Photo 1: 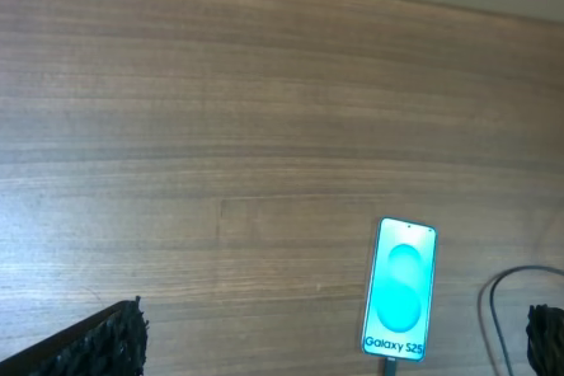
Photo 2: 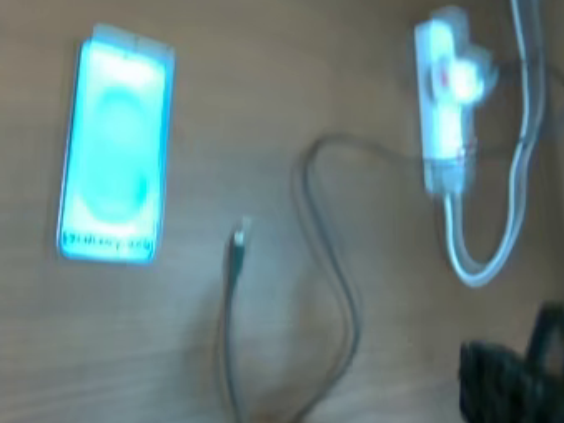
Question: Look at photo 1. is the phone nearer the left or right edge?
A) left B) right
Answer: B)

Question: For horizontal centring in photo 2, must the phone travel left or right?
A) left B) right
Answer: B)

